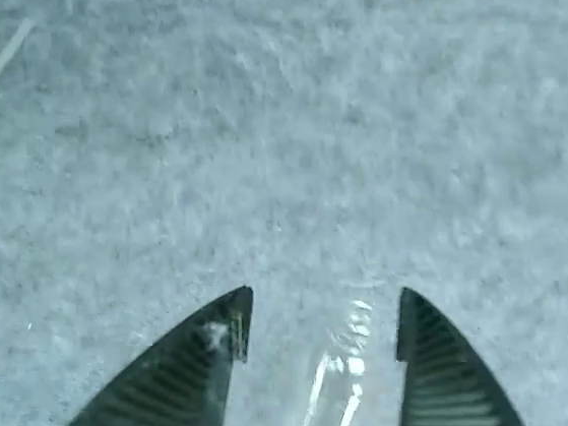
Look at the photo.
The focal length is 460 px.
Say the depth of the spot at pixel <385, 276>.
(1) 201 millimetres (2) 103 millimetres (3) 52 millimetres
1
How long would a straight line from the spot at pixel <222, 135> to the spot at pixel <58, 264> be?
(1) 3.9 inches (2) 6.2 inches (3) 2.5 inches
1
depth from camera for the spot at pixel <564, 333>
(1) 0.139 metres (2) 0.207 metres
2
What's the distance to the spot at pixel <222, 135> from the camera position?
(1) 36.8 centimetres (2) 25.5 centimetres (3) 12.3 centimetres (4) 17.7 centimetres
4
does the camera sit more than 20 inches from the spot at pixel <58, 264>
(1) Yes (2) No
2
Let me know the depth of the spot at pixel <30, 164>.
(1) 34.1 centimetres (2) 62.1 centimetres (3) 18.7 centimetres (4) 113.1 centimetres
3
